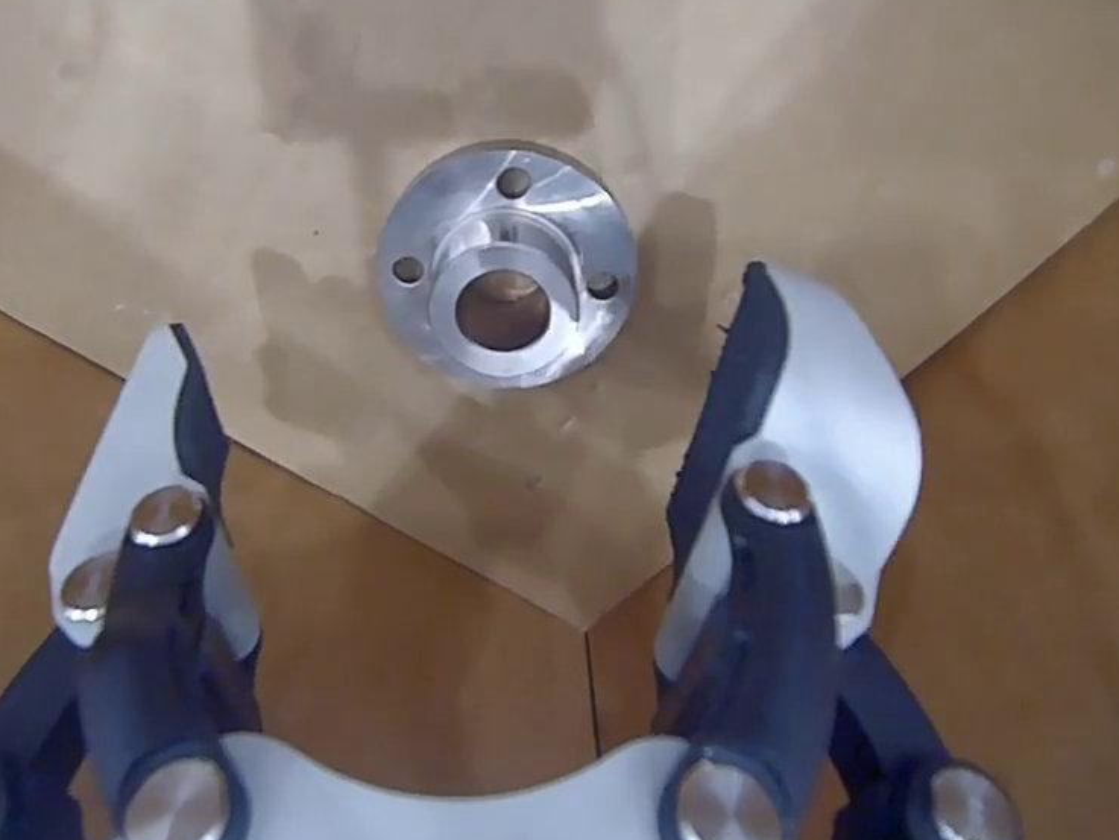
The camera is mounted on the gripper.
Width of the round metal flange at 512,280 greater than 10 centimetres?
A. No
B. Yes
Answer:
A
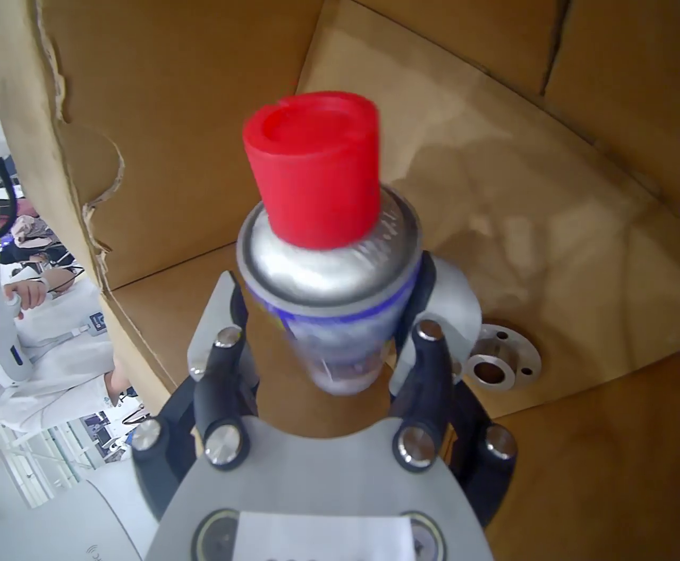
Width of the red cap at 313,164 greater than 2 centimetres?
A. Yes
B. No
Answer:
A
